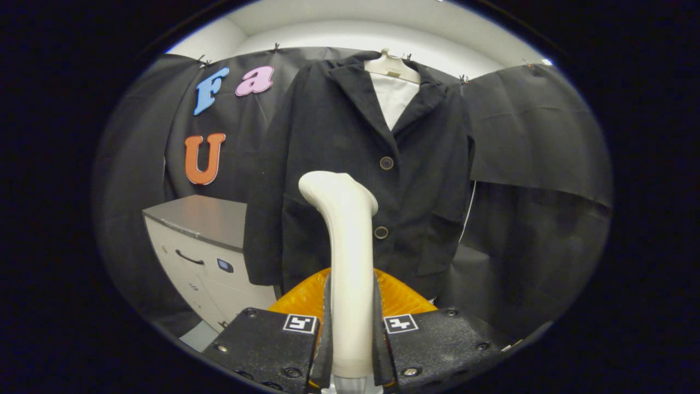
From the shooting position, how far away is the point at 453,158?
301 mm

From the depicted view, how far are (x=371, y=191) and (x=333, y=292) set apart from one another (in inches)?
8.02

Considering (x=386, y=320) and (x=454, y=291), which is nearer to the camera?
(x=386, y=320)

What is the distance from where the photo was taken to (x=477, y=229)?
2.493 feet

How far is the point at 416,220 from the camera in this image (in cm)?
28.8

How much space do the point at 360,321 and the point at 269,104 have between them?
2.912ft

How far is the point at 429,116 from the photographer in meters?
0.287

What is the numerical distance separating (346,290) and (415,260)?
0.785ft

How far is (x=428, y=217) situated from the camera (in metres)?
0.290

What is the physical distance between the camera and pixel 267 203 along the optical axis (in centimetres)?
25.8

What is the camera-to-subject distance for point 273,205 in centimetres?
26.0

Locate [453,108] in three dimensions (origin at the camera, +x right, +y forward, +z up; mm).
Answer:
(219, 296, 230)

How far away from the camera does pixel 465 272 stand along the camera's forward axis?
0.748 metres

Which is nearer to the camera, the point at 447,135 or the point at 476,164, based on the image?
the point at 447,135

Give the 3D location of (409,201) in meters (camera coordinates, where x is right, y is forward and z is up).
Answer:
(0.092, 0.289, -0.006)

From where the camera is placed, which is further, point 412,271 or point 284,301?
point 412,271

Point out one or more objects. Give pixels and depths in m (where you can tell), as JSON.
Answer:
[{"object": "garment steamer", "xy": [345, 241], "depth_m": 0.116}, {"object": "pale hanger", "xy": [391, 67]}, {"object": "grey-topped white cabinet", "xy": [200, 241]}, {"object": "dark buttoned jacket", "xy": [339, 164], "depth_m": 0.270}, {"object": "thin white cord", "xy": [468, 212]}]

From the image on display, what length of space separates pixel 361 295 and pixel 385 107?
33.3 centimetres
